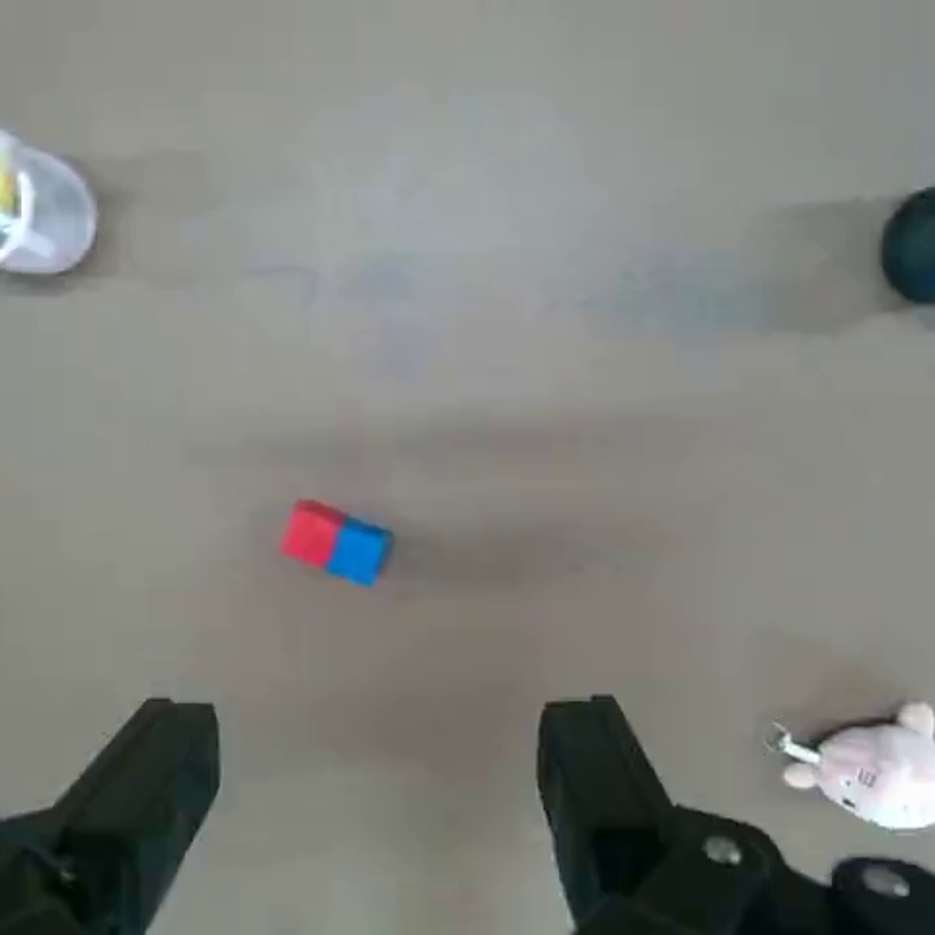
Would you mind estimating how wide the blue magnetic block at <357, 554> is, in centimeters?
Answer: 3.6
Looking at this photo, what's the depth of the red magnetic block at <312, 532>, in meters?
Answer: 0.539
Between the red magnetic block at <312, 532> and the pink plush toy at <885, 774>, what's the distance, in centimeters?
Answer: 46.0
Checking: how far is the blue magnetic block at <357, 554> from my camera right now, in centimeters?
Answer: 54.0
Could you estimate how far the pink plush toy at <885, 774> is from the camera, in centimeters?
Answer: 55.6
